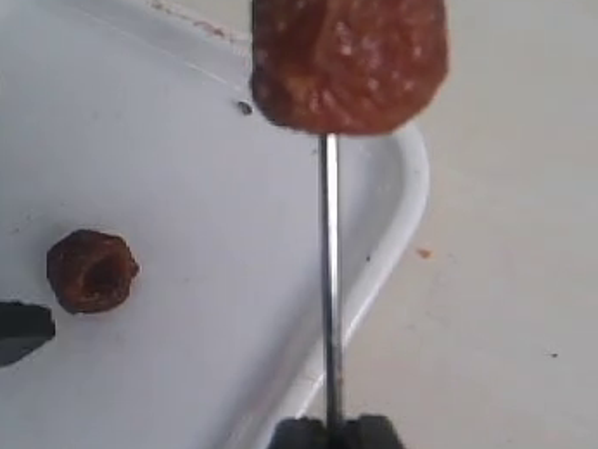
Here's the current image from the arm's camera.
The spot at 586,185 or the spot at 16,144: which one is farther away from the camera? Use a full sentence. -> From the camera's viewpoint, the farther of the spot at 586,185 and the spot at 16,144 is the spot at 16,144.
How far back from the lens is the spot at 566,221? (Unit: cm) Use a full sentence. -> The distance between the camera and the spot at 566,221 comes out to 21.8 centimeters.
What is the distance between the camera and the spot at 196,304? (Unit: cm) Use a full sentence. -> In camera coordinates, the spot at 196,304 has a depth of 24.1 centimeters.
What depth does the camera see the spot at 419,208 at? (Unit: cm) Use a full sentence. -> In this image, the depth of the spot at 419,208 is roughly 22.3 centimeters.
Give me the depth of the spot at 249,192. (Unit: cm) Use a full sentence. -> The z-distance from the camera to the spot at 249,192 is 24.9 centimeters.
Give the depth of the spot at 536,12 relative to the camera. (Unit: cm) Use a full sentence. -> The distance from the camera to the spot at 536,12 is 24.3 centimeters.
